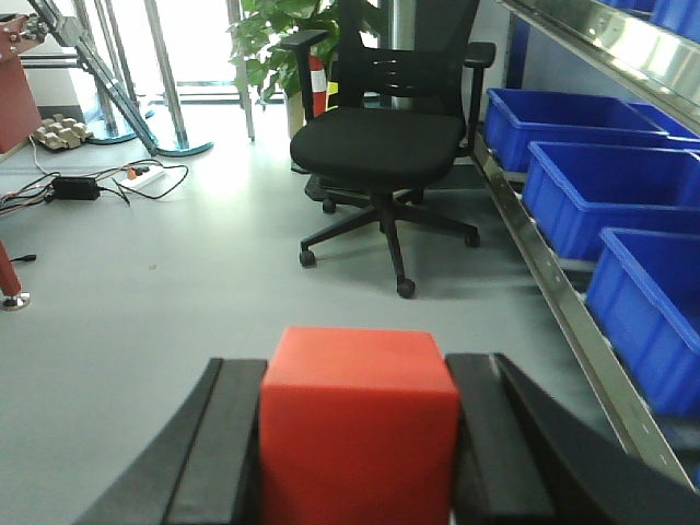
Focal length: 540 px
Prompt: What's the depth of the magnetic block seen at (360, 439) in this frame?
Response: About 9 centimetres

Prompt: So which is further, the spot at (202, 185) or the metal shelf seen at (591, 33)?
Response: The spot at (202, 185)

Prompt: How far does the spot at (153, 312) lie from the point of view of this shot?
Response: About 163 centimetres

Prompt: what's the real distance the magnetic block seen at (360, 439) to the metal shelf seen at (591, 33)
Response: About 109 centimetres

